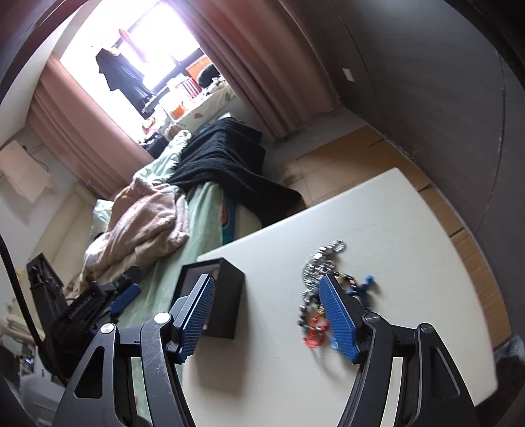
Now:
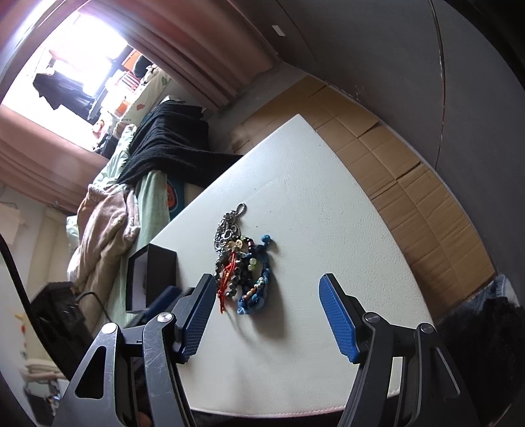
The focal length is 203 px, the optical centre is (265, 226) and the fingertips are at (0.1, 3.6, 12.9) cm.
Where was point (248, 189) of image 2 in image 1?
[347, 228]
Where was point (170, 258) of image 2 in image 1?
[237, 278]
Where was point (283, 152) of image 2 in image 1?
[383, 200]
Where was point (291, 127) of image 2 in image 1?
[390, 178]
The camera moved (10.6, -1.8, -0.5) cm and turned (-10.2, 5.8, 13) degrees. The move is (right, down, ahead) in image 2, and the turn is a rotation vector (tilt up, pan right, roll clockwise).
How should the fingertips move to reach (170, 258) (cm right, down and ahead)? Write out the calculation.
Match in image 1: (237, 278)
Lens distortion: too large to triangulate
Depth ≈ 32.7 cm
Right of the camera ≈ -16.8 cm
Down from the camera ≈ 5.7 cm
From the fingertips = (right, down, depth) − fingertips = (-16.8, 5.7, 32.7) − (0.1, 3.6, 12.9) = (-16.9, 2.1, 19.8) cm
Between the fingers? no
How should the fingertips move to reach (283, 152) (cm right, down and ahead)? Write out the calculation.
Match in image 1: (383, 200)
Lens distortion: too large to triangulate
Depth ≈ 26.5 cm
Right of the camera ≈ 2.4 cm
Down from the camera ≈ -10.1 cm
From the fingertips = (right, down, depth) − fingertips = (2.4, -10.1, 26.5) − (0.1, 3.6, 12.9) = (2.3, -13.7, 13.6) cm
Between the fingers? no
